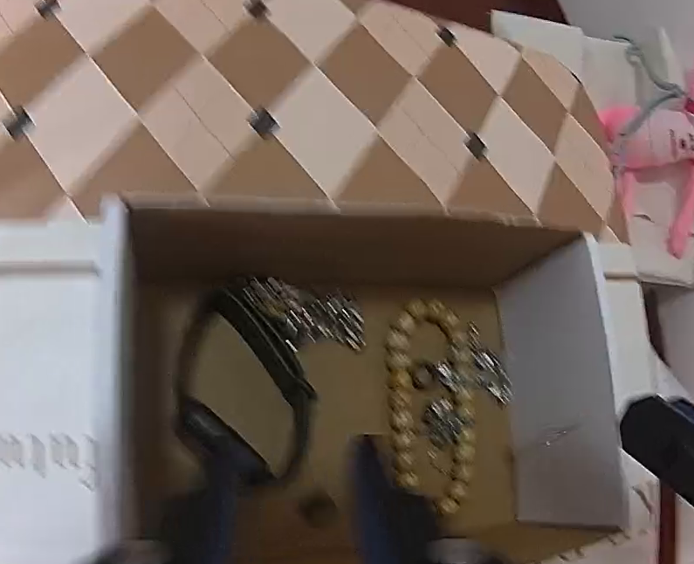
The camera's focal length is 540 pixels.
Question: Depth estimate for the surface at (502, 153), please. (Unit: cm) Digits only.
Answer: 30.1

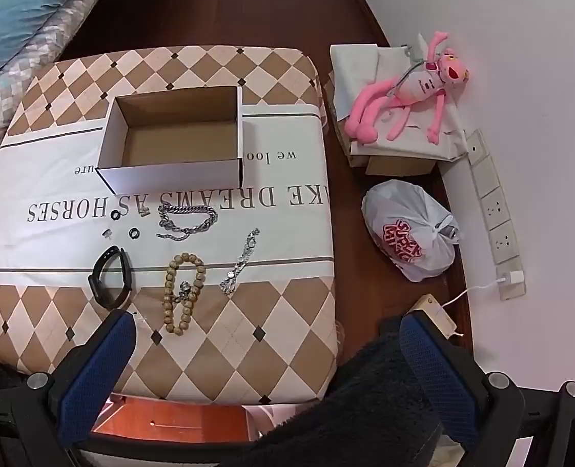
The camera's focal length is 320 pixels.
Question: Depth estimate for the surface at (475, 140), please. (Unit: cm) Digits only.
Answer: 72.5

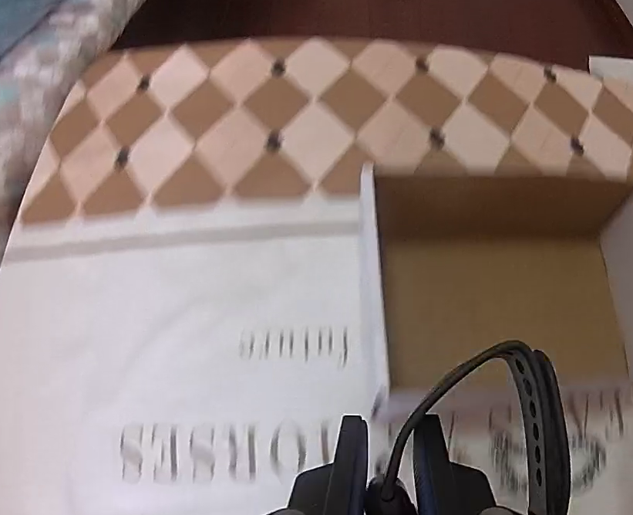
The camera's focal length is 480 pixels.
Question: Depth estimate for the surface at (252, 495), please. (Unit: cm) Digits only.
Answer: 24.1

